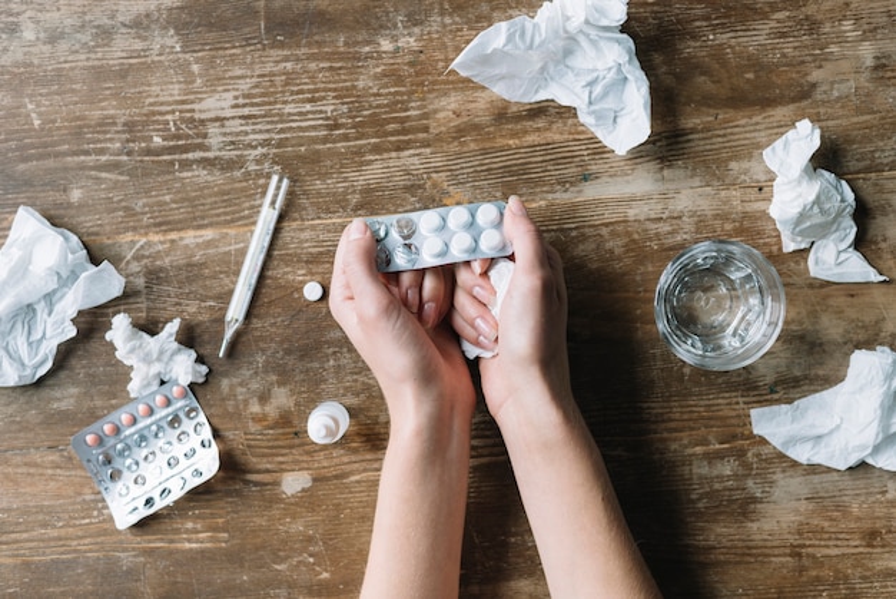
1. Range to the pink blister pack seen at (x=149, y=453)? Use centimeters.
62.7 cm.
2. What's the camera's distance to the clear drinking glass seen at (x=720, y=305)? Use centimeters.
63.0 cm.
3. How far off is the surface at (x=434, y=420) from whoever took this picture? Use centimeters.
59.4 cm.
